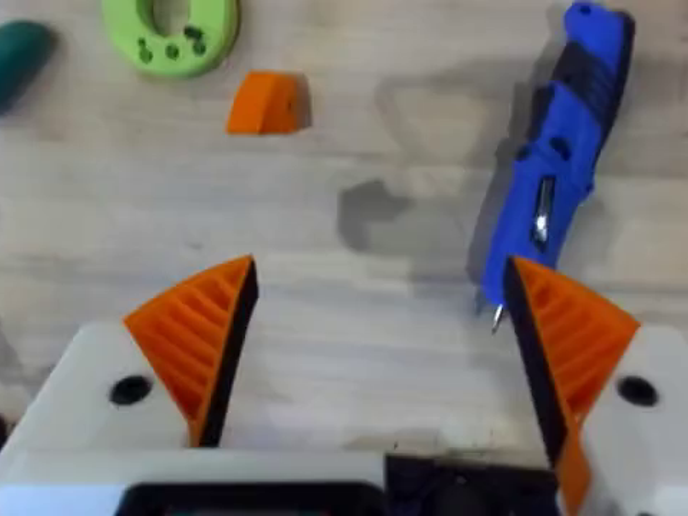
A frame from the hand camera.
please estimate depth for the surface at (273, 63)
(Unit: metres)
0.371 metres or so.
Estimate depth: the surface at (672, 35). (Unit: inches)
Approximately 12.9 inches.
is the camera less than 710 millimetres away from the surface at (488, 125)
yes
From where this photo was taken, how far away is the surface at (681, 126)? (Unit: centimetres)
That's 34.1 centimetres.
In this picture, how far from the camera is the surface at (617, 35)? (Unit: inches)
Around 11.9 inches.
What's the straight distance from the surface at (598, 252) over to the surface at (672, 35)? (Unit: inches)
Best guess: 6.0 inches.
